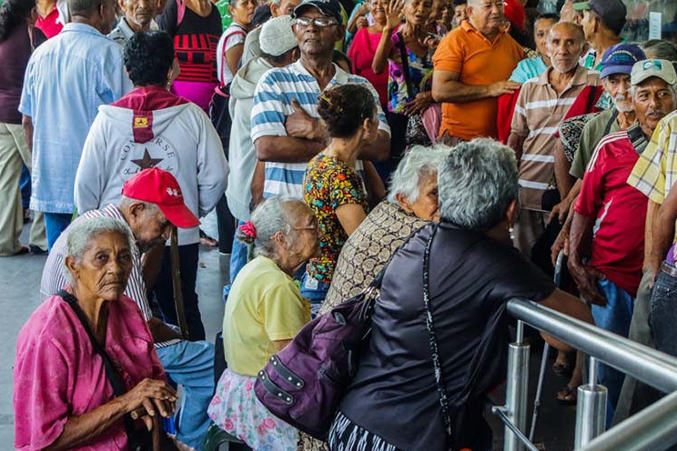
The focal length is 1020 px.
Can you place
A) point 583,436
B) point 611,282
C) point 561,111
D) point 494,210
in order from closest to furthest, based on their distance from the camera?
point 583,436
point 494,210
point 611,282
point 561,111

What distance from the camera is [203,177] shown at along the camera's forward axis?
5.04 meters

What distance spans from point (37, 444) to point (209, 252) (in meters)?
4.89

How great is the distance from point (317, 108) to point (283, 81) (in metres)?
0.53

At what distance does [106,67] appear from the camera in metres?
5.88

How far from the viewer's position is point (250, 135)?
551cm

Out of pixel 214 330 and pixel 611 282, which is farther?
pixel 214 330

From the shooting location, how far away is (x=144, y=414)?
127 inches

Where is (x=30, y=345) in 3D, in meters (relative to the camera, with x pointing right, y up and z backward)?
(-0.95, -0.37, -3.14)

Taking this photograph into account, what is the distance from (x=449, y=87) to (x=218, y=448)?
2.80 metres

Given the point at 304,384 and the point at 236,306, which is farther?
the point at 236,306

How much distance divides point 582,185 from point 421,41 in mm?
2636

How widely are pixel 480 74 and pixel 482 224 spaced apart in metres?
3.54

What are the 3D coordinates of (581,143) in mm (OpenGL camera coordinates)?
(1191, 403, -4983)

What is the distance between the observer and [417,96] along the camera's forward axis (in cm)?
650

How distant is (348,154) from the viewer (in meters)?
4.21

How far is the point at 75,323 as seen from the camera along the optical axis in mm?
3221

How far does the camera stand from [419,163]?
3533 mm

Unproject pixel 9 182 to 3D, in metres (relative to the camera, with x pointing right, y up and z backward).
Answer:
(-2.49, 0.33, -7.68)

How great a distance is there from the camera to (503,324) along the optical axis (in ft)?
8.52

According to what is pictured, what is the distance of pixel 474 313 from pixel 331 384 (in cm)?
54

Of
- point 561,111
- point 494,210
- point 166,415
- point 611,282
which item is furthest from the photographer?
point 561,111
